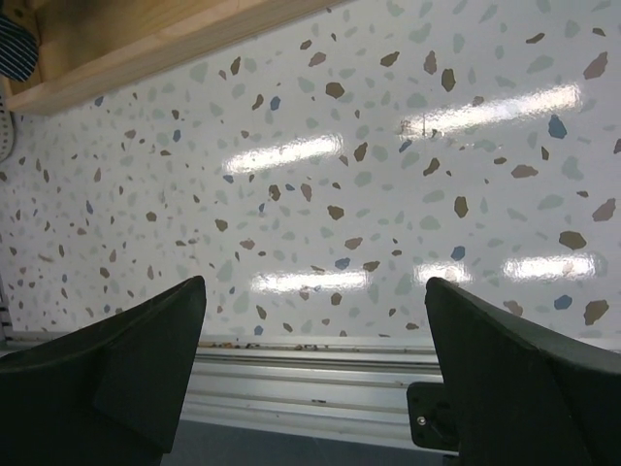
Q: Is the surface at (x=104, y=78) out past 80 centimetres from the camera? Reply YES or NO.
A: NO.
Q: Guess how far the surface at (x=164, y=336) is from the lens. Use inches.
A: Approx. 4.3 inches.
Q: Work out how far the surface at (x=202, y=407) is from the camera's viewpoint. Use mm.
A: Approx. 532 millimetres.
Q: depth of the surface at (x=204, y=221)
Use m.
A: Approx. 0.489 metres.
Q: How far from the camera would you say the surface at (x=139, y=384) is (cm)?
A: Approx. 9.4 centimetres.
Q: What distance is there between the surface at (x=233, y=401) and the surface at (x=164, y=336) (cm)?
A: Approx. 44.9 centimetres.
